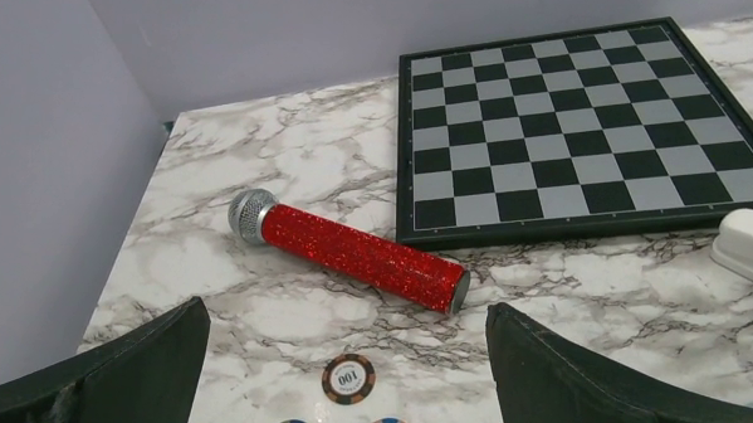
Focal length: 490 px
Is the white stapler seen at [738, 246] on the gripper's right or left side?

Right, judging by the image.

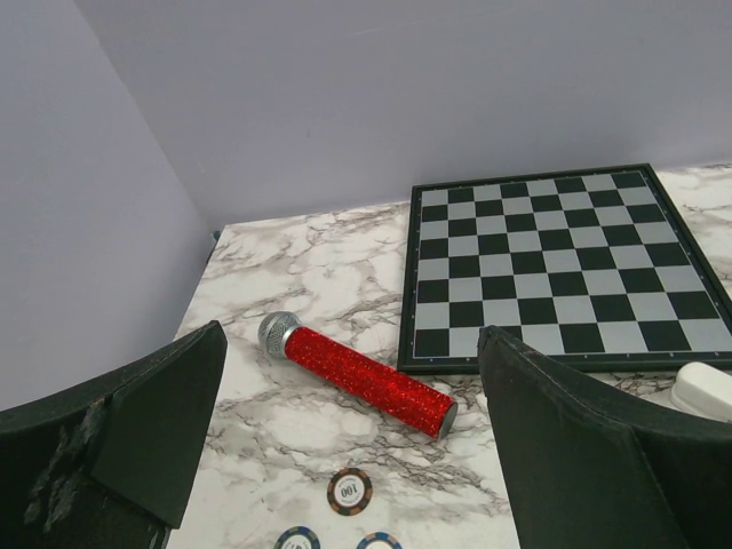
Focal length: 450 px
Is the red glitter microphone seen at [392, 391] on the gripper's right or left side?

Right, judging by the image.

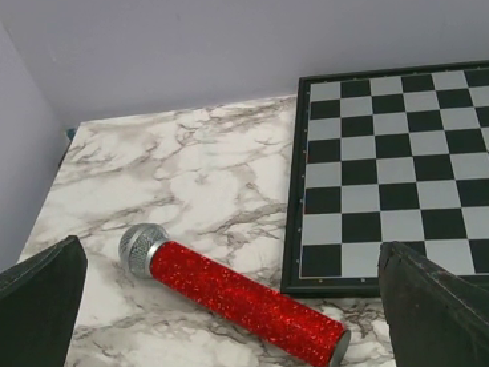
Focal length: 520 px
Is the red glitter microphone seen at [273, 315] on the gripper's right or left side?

Right, judging by the image.

